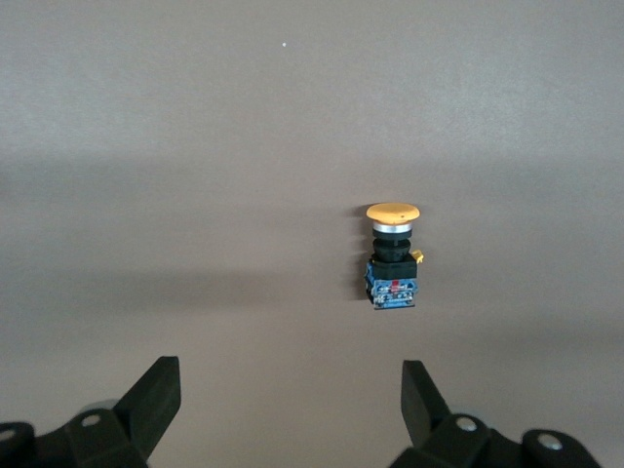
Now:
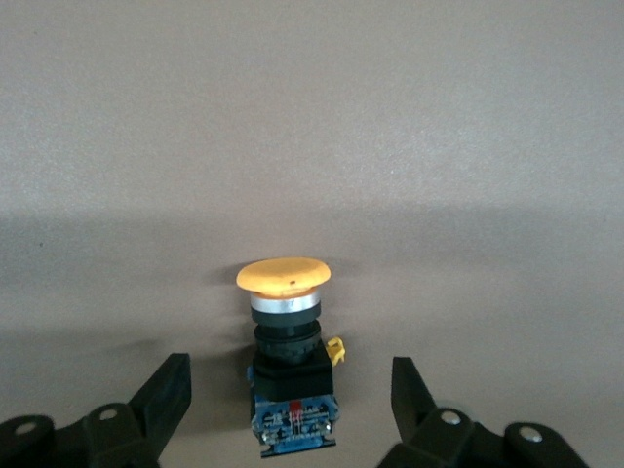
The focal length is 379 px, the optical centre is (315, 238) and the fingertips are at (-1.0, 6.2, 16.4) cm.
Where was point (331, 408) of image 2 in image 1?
[414, 286]
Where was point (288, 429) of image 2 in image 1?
[390, 295]
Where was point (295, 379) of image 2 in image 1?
[396, 269]
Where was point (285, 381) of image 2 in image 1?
[390, 269]
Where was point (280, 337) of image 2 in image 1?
[389, 246]
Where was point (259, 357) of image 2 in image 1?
[375, 256]
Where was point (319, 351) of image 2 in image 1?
[409, 255]
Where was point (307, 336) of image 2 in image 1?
[404, 246]
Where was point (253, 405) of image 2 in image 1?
[372, 282]
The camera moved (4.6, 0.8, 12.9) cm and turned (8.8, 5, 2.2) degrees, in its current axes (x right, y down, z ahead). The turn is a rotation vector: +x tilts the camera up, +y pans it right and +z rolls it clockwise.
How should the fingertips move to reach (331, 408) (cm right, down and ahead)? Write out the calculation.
In image 1: (414, 286)
Lens distortion: small
Without the rotation = (414, 286) rotated by (-8.8, -5, -2.2) degrees = (385, 342)
Disparity in y = 342 - 408 = -66 px
Pixels from centre = 342 - 238 = 104 px
Depth = (focal length * move down - pixels from centre * move ahead) / disparity = (379 * 0.8 - 104 * 12.9) / (-66) = (303.2 - 1341.6) / (-66) = -1038.4 / (-66) = 15.7 cm
Right of the camera = (x - centre x) * depth / focal length = (331 - 315) * 15.7 / 379 = 0.7 cm
Down from the camera = (y - centre y) * depth / focal length = (408 - 238) * 15.7 / 379 = 7.0 cm
Offset = (right, down, depth) - fingertips = (0.7, 7.0, 15.7) - (-1.0, 6.2, 16.4) = (1.7, 0.8, -0.7) cm
Between the fingers? yes
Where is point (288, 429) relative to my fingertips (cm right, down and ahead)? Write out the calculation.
In image 1: (390, 295)
Lens distortion: small
Without the rotation = (390, 295) rotated by (-8.8, -5, -2.2) degrees = (361, 353)
Disparity in y = 353 - 429 = -76 px
Pixels from centre = 353 - 238 = 115 px
Depth = (focal length * move down - pixels from centre * move ahead) / disparity = (379 * 0.8 - 115 * 12.9) / (-76) = (303.2 - 1483.5) / (-76) = -1180.3 / (-76) = 15.5 cm
Right of the camera = (x - centre x) * depth / focal length = (288 - 315) * 15.5 / 379 = -1.1 cm
Down from the camera = (y - centre y) * depth / focal length = (429 - 238) * 15.5 / 379 = 7.8 cm
Offset = (right, down, depth) - fingertips = (-1.1, 7.8, 15.5) - (-1.0, 6.2, 16.4) = (-0.1, 1.6, -0.9) cm
Between the fingers? maybe
